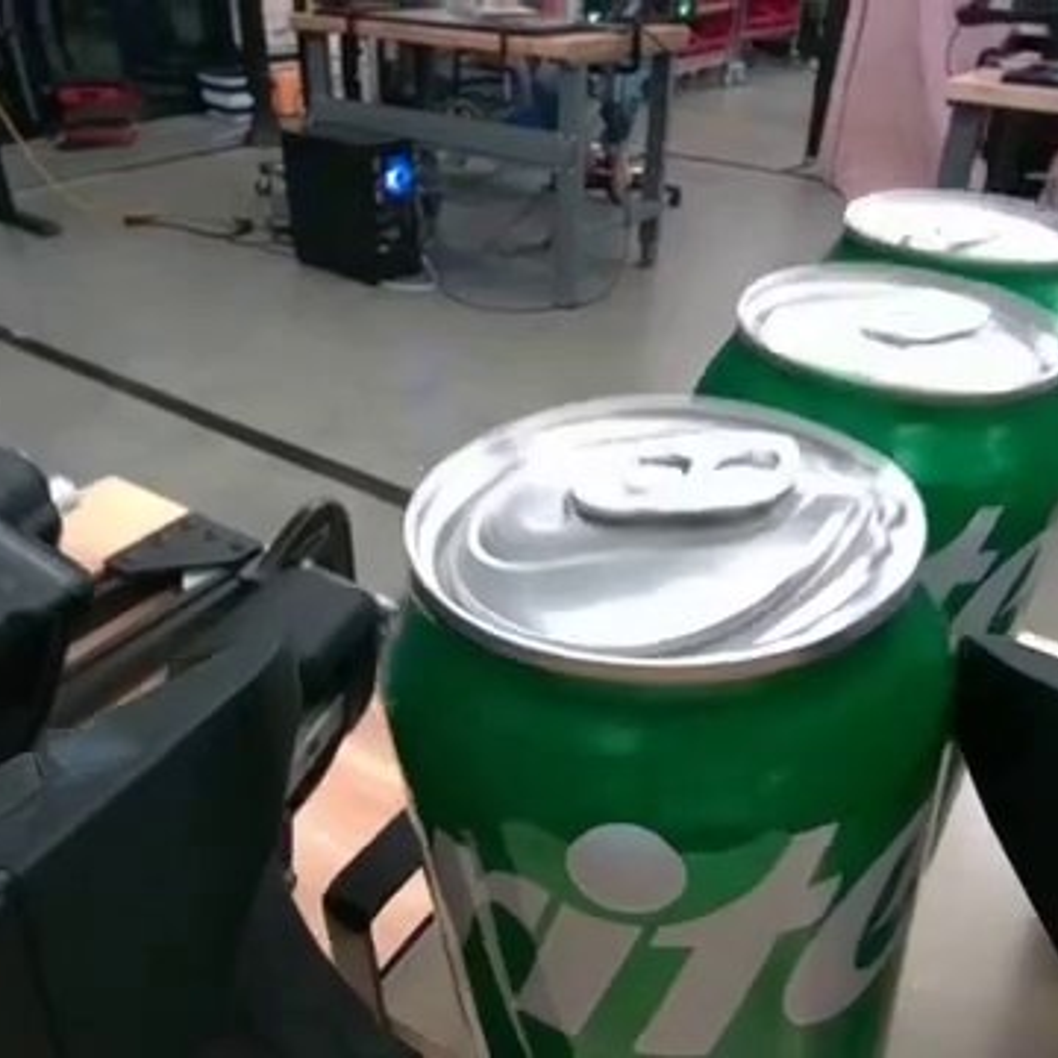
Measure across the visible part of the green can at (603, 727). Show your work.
Actual span ≈ 5.9 cm
Edge pixels: (392, 727), (947, 727)
Apparent span = 947 - 392 = 555 px
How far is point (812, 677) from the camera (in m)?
0.090
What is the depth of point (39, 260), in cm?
346.5
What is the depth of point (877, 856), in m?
0.099
